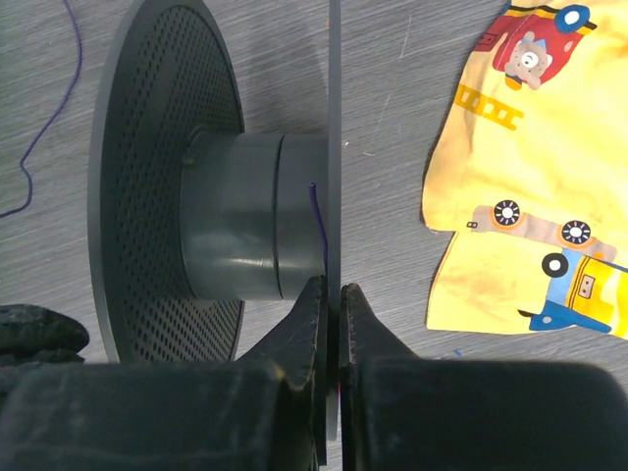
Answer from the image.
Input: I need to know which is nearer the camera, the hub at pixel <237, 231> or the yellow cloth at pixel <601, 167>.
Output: The hub
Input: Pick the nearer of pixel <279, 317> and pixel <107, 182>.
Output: Pixel <107, 182>
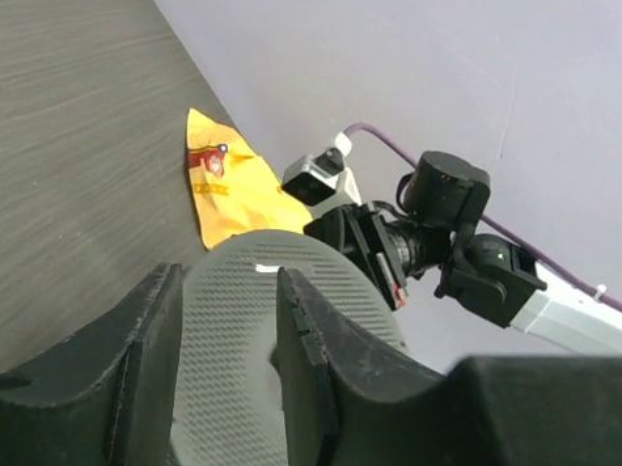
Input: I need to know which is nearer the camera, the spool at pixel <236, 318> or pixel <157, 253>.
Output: The spool at pixel <236, 318>
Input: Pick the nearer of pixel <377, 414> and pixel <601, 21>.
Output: Pixel <377, 414>
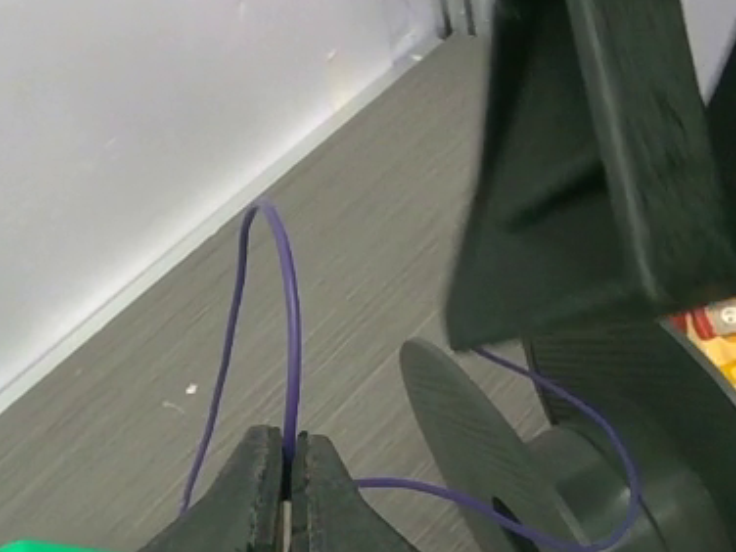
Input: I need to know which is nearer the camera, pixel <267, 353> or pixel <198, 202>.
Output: Pixel <267, 353>
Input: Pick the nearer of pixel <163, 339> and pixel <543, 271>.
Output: Pixel <543, 271>
